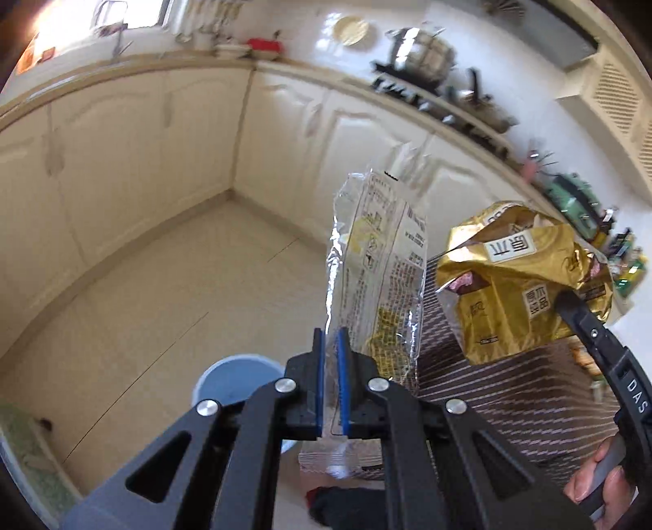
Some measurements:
I need to know which of the floor seen at column 170, row 323 and the spot at column 235, row 168 is farther from the camera. The spot at column 235, row 168
The spot at column 269, row 122 vs the spot at column 314, row 387: is the first one farther from the camera? True or false? True
How far is the spot at column 413, row 134 located from the floor seen at column 170, row 323? About 106 cm
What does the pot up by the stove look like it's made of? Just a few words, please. Shiny silver metal
Distance between the spot at column 316, row 482 and the spot at column 152, row 325 please About 74 cm
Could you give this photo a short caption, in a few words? Gripper holding packaging in a kitchen
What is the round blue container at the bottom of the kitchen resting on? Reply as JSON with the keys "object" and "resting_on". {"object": "round blue container", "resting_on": "floor"}
